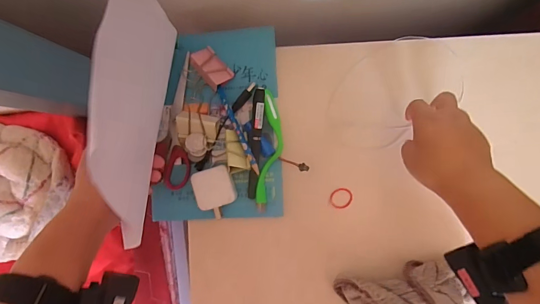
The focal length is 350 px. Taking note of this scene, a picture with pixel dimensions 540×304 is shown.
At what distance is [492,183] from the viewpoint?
0.311m

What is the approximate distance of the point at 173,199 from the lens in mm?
454

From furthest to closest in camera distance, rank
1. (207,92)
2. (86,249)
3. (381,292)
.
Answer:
(207,92) → (381,292) → (86,249)

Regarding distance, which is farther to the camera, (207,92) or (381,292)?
(207,92)

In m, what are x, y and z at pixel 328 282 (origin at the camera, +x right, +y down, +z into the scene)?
(0.078, 0.174, 0.468)

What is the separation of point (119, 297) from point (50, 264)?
2.50 inches

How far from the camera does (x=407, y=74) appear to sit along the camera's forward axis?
44.9cm

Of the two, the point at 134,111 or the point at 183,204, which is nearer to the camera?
the point at 134,111

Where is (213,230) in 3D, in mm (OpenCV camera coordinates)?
(-76, 105, 471)

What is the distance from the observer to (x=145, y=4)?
0.354m

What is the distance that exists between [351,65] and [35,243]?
392 mm

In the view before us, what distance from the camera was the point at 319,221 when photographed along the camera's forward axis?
47.3 centimetres

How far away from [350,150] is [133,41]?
0.287 metres

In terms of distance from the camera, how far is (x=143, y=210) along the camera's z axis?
0.386 metres

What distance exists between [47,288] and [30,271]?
0.83 inches

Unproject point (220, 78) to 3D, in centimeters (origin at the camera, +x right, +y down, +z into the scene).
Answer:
(-6.0, -9.0, 43.1)

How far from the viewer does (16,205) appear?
16.75 inches

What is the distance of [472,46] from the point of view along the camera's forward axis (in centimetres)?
43.7

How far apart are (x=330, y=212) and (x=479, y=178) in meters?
0.197

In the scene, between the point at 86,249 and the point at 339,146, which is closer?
the point at 86,249

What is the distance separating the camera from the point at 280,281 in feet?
1.560

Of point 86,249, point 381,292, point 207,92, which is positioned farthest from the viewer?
point 207,92

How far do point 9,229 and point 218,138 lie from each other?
0.276 meters
